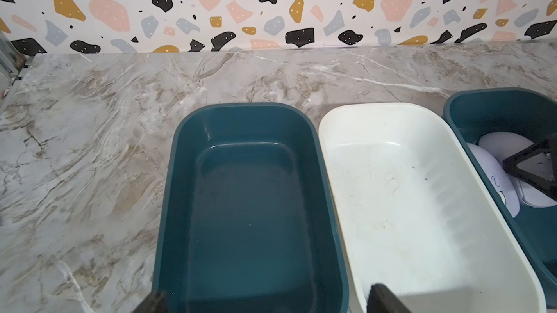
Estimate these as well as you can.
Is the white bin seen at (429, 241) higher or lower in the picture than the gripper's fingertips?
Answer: higher
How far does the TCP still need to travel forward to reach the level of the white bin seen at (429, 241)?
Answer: 16.6 cm
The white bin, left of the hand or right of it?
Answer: right
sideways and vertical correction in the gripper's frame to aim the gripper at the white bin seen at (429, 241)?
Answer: right by 19.4 cm, down by 13.6 cm
